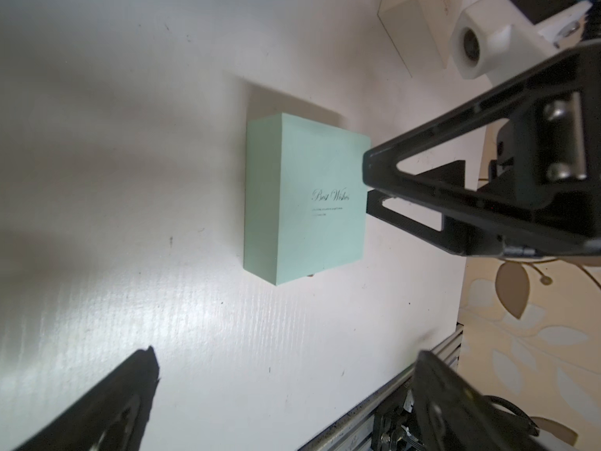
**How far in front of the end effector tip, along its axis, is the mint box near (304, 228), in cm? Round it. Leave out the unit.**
8

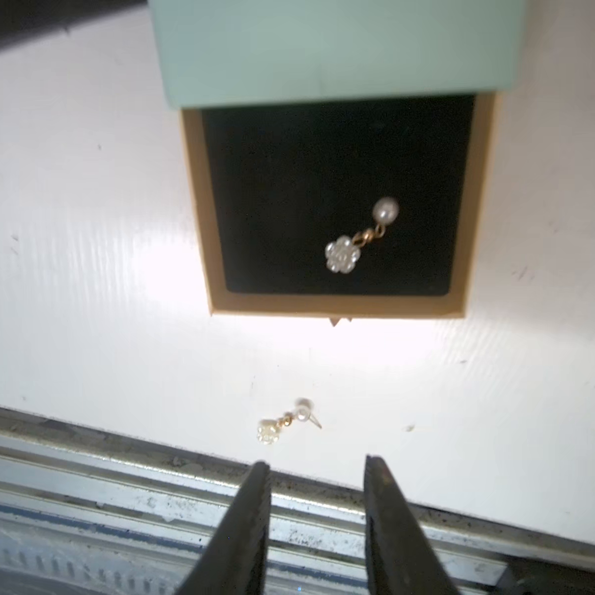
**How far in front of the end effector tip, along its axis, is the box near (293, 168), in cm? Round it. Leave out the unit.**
6

